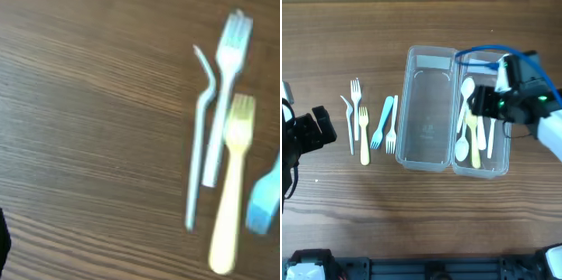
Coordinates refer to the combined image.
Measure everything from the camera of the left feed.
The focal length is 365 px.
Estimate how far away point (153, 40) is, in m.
0.361
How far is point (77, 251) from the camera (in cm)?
29.7
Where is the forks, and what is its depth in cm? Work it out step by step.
Pixel: (234, 175)
Opposite edges: (220, 273), (244, 95)
Size in pixels = √((244 - 220)² + (273 - 95)²) = 180 px
Actual size ≈ 16.3 cm
Depth = focal length × actual size / size in pixels = 365 × 16.3 / 180 = 33.1 cm
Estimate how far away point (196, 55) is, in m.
0.364
